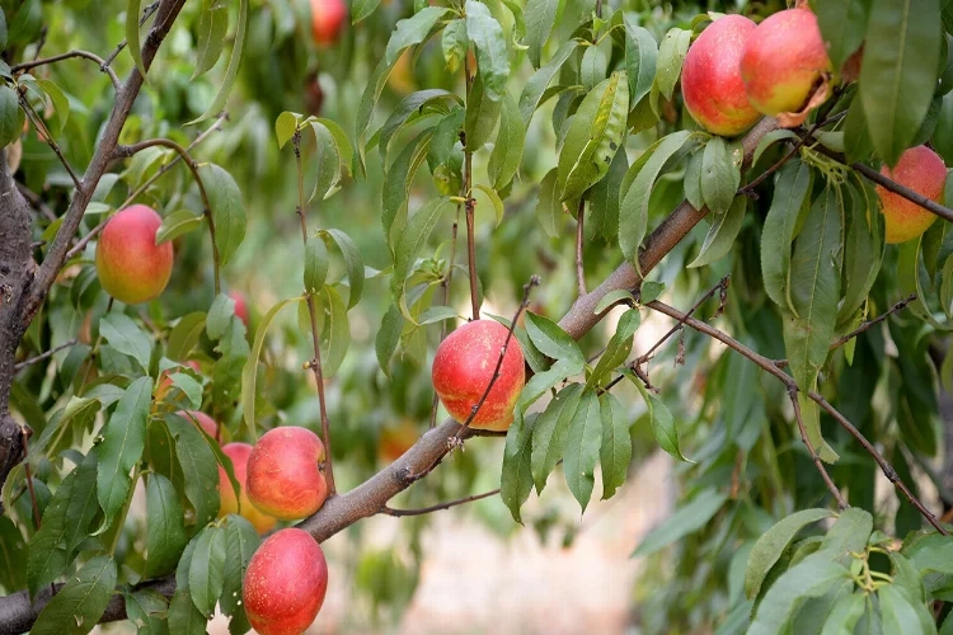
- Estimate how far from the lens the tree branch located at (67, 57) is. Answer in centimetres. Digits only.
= 92.8
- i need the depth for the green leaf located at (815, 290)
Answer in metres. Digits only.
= 0.823
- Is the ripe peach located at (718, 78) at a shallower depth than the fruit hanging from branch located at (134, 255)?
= Yes.
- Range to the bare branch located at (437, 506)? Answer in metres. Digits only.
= 0.915
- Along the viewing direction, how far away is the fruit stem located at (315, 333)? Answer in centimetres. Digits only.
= 92.4
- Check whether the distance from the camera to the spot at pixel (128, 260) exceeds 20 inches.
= Yes.
